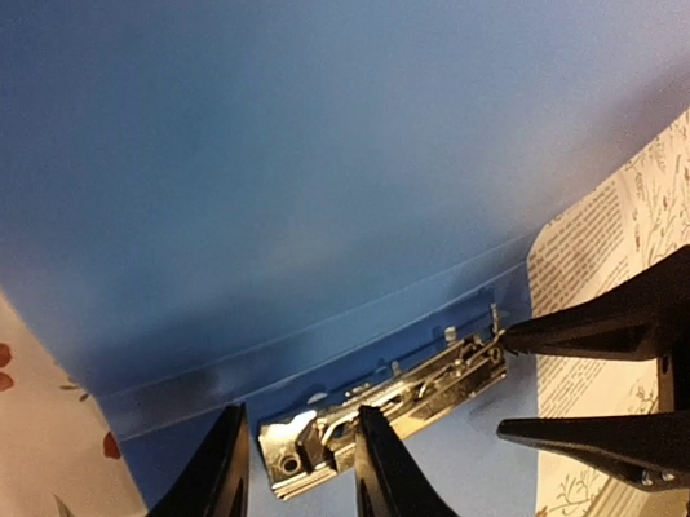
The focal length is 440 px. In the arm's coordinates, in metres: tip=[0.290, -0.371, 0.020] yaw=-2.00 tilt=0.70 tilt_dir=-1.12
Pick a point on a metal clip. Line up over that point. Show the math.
Metal clip: at (309, 446)
Spot straight below the gripper: (269, 398)
Gap right in the image: about 0.011 m
Gap up in the image: about -0.016 m
Image right, in the arm's axes = (cos(yaw), sin(yaw)) = (cos(-2.00), sin(-2.00)) = (-0.416, -0.909)
Image up, in the arm's axes = (-sin(yaw), cos(yaw)) = (0.909, -0.416)
Move = gap right * image right + gap up * image up = 0.011 * (-0.416, -0.909) + (-0.016) * (0.909, -0.416) = (-0.019, -0.003) m
Target = tip + move = (0.290, -0.371) + (-0.019, -0.003) = (0.271, -0.374) m
Length of the move = sqrt((-0.019)^2 + (-0.003)^2) = 0.019 m
Lined up before the move (within 0.02 m)? 0.019 < 0.02, so yes
